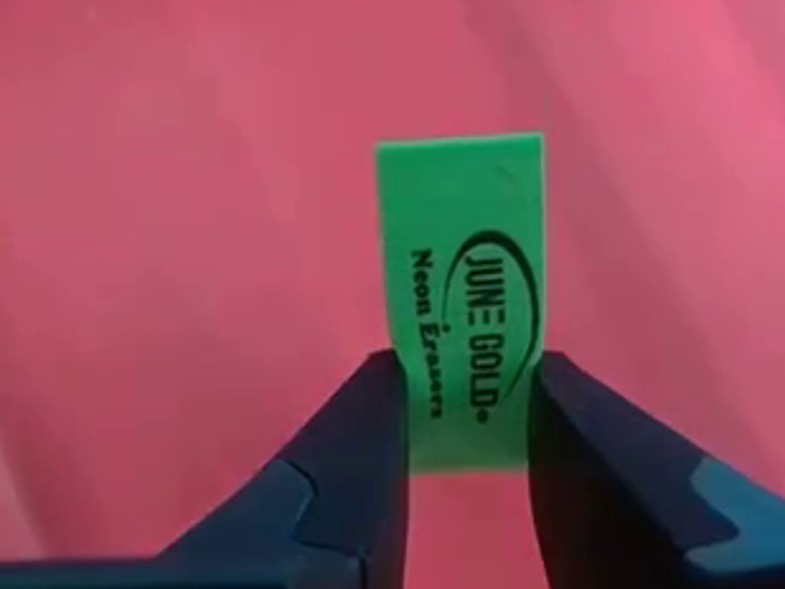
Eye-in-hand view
Side to side, the width of the green eraser located at x=463, y=184 is about 18 mm.
In camera coordinates, the green eraser located at x=463, y=184 has a depth of 92 mm.
